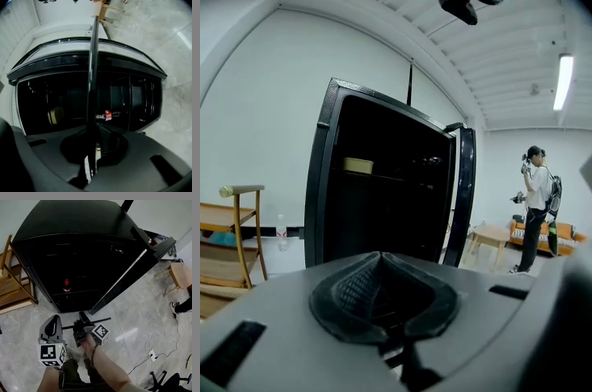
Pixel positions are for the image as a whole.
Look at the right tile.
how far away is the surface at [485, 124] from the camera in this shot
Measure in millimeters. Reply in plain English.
The surface at [485, 124] has a depth from the camera of 2602 millimeters.

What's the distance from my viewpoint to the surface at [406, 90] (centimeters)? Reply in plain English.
In camera coordinates, the surface at [406, 90] has a depth of 115.5 centimeters.

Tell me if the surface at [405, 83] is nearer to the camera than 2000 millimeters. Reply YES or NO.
YES

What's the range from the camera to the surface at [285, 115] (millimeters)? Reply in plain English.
The surface at [285, 115] lies at roughly 505 millimeters from the camera.

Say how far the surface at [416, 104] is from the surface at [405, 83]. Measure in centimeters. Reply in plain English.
The Euclidean distance from the surface at [416, 104] to the surface at [405, 83] measures 28.7 centimeters.

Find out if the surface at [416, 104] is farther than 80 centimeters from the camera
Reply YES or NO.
YES

